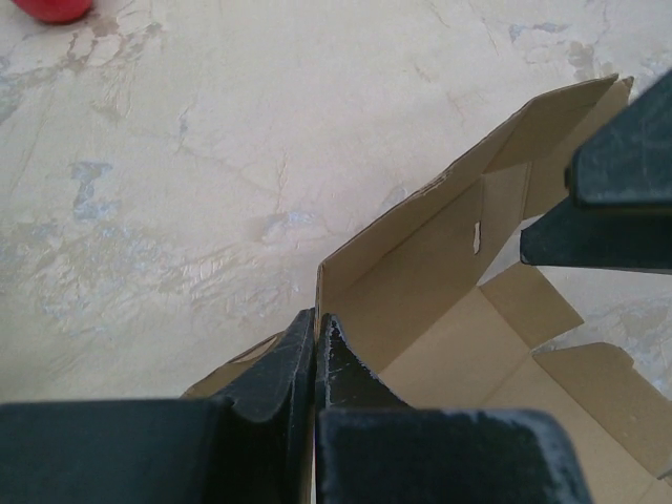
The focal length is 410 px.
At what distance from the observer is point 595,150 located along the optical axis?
0.08 m

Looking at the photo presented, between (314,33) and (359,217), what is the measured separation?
0.688 feet

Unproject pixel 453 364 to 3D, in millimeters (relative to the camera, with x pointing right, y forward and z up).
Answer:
(73, 272, -73)

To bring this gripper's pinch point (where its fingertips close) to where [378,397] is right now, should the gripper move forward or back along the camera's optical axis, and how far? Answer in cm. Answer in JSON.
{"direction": "back", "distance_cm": 7.1}

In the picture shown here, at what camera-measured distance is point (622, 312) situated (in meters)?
0.30

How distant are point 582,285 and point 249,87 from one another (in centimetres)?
32.2

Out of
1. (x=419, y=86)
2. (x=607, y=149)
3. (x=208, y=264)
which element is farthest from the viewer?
(x=419, y=86)

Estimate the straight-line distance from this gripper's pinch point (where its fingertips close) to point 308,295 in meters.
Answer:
0.14

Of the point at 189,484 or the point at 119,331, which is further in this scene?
the point at 119,331

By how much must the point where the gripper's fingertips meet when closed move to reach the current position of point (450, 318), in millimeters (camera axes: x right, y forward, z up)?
(83, 135, -19)

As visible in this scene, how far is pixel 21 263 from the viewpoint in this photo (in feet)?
0.95

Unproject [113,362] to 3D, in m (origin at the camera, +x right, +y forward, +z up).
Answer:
(-0.150, 0.265, -0.070)

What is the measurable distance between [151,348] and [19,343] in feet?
0.28

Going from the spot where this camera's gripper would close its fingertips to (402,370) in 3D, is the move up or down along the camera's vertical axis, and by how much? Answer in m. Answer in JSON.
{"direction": "down", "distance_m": 0.051}

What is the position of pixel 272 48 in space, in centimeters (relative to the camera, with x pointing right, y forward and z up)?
(-6.7, 38.8, 19.7)

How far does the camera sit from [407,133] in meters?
0.35

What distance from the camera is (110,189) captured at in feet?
1.04

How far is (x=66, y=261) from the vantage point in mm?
291

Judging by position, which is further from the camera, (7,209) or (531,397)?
(7,209)

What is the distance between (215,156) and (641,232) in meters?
0.29

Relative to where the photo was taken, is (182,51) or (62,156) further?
(182,51)

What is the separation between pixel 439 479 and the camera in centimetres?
3.0

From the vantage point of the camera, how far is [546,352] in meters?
0.27

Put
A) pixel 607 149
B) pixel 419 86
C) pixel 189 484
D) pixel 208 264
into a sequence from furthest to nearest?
pixel 419 86
pixel 208 264
pixel 607 149
pixel 189 484

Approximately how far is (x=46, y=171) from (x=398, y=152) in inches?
11.16

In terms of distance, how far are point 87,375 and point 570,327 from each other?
12.51 inches

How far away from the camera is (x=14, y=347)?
266 mm
